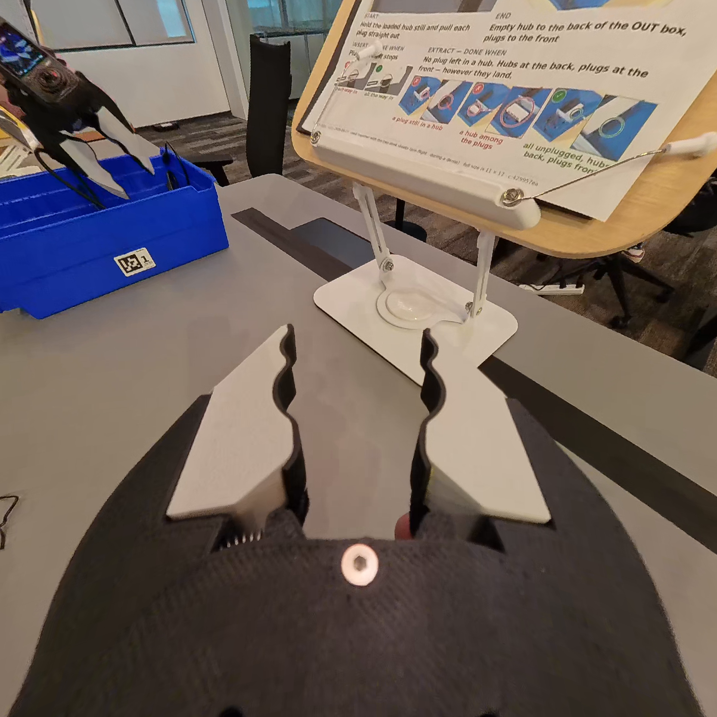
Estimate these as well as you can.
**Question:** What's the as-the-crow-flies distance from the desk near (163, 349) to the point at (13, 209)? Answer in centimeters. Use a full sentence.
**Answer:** Between the desk near (163, 349) and the point at (13, 209), the distance is 36.1 cm.

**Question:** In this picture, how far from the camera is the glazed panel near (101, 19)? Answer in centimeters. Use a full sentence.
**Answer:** Measured from the camera, the glazed panel near (101, 19) is 320.4 cm away.

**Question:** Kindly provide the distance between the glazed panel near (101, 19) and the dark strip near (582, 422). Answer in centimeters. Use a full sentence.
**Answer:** distance from the glazed panel near (101, 19) to the dark strip near (582, 422) is roughly 554.3 cm

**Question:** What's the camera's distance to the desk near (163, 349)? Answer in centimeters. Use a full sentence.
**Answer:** The camera's distance to the desk near (163, 349) comes out to 35.0 cm.

